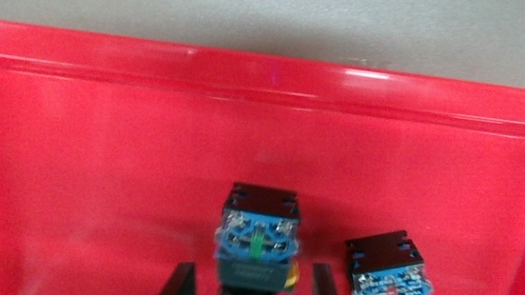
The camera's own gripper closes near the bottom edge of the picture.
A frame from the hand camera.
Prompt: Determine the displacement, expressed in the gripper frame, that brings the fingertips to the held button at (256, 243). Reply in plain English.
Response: 0.1 centimetres right, 1.6 centimetres up and 0.5 centimetres forward from the fingertips.

